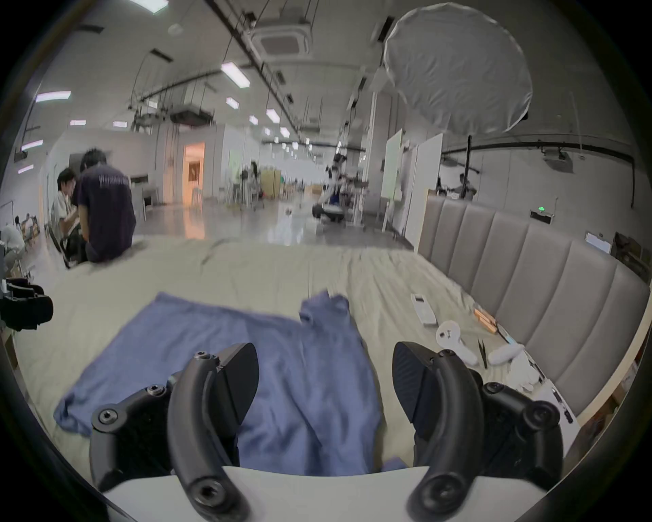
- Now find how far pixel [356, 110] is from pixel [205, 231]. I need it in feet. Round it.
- About 21 ft
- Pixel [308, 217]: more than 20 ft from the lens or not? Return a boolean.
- False
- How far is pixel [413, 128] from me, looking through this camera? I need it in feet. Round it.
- About 16 ft
